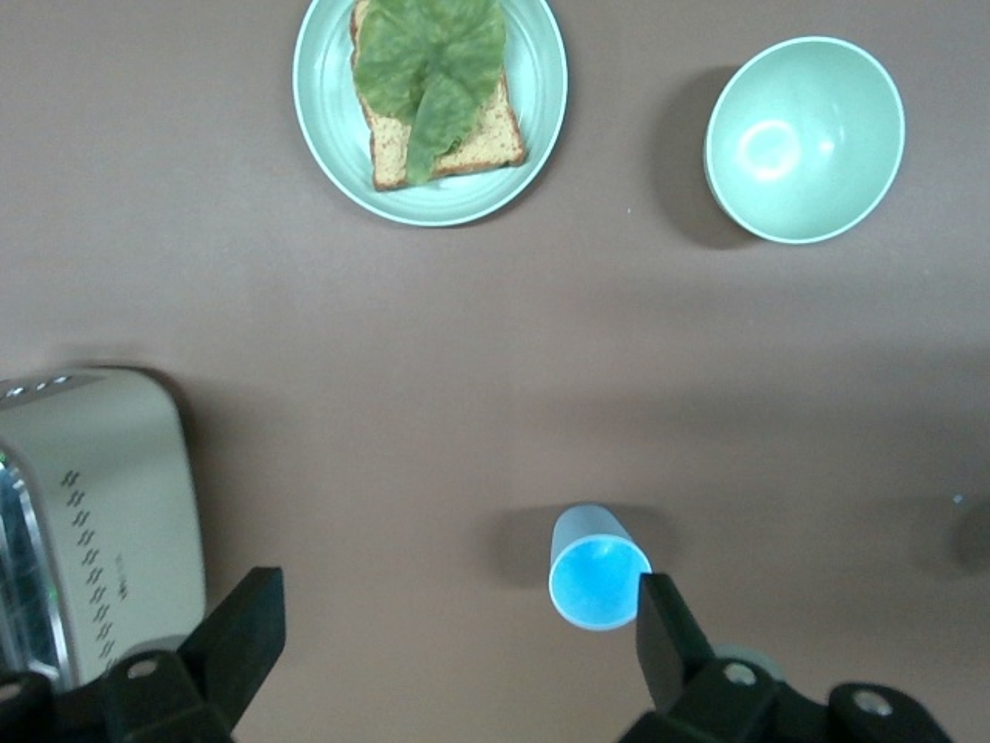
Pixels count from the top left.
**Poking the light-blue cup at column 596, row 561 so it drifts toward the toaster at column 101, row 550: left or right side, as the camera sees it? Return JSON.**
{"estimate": "right"}

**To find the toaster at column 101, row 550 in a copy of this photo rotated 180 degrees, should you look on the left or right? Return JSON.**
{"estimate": "right"}

